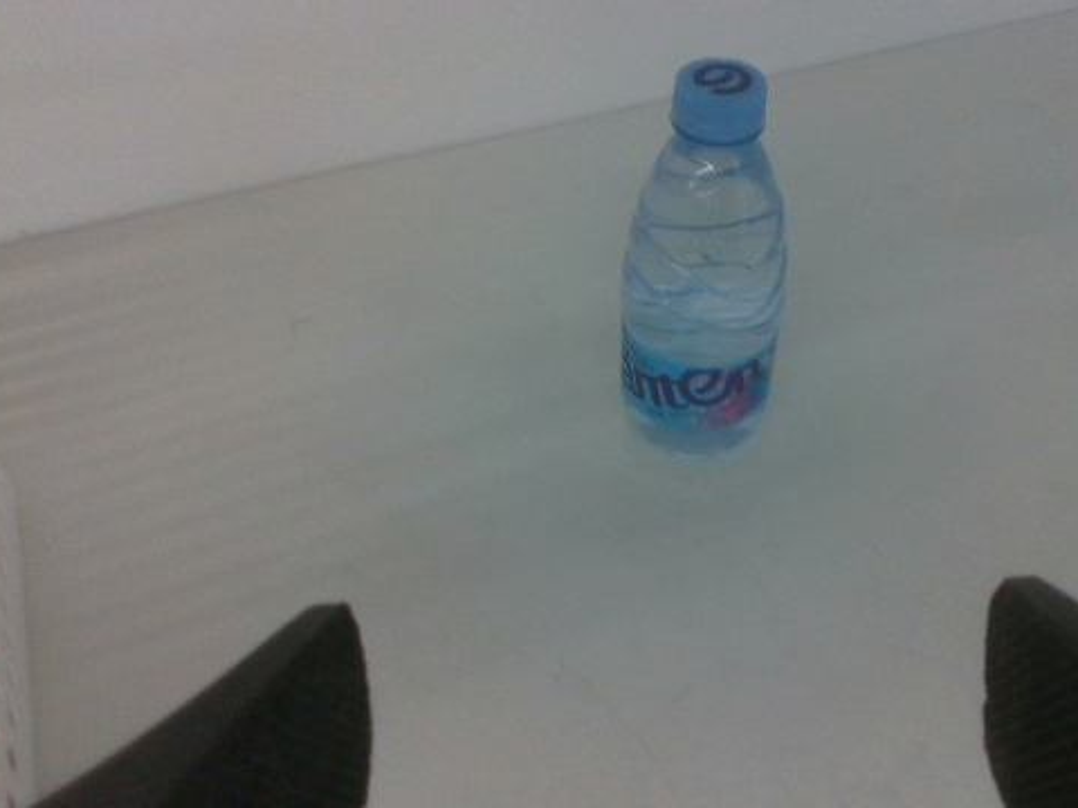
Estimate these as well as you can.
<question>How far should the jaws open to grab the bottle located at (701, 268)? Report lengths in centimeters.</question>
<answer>approximately 6.2 cm</answer>
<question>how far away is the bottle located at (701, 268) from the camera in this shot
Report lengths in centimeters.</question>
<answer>approximately 36.9 cm</answer>
